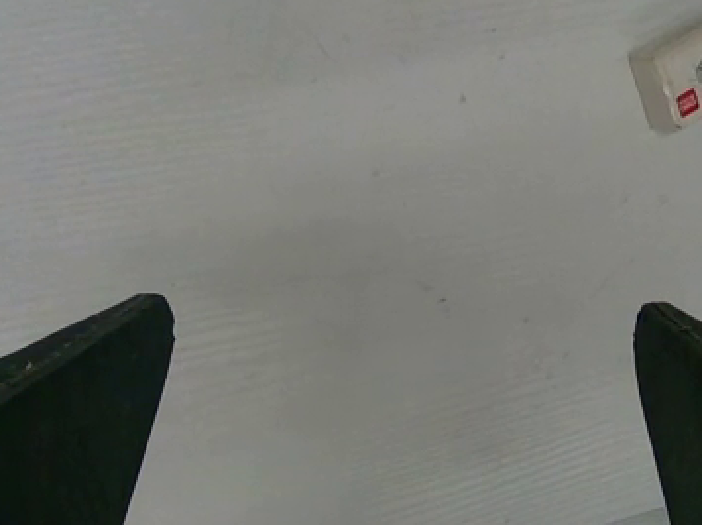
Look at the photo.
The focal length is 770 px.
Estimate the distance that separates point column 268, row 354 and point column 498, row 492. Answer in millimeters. Approximately 114 mm.
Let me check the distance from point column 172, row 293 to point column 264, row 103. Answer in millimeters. Approximately 70 mm.
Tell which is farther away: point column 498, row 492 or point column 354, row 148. Point column 498, row 492.
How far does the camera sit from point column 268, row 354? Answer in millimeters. Approximately 274 mm.
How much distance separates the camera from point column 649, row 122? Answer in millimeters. Approximately 278 mm.
